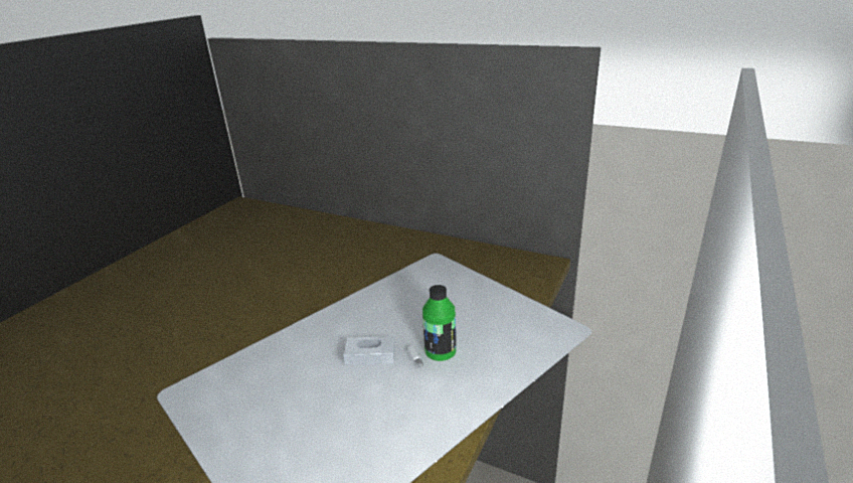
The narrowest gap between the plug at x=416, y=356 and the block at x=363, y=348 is 2 cm.
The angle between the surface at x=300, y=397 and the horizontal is 0°.
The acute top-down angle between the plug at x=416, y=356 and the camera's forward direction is 19°.
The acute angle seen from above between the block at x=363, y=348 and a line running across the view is 0°.
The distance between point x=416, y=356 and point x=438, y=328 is 7 cm.
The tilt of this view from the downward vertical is 61°.
